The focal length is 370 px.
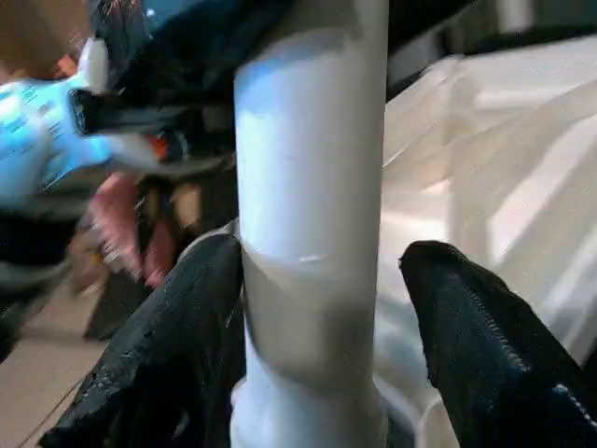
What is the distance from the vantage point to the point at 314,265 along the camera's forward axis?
0.082 meters

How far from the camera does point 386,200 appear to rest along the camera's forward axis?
400 millimetres

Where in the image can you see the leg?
(313, 187)

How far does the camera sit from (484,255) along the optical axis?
27.9cm
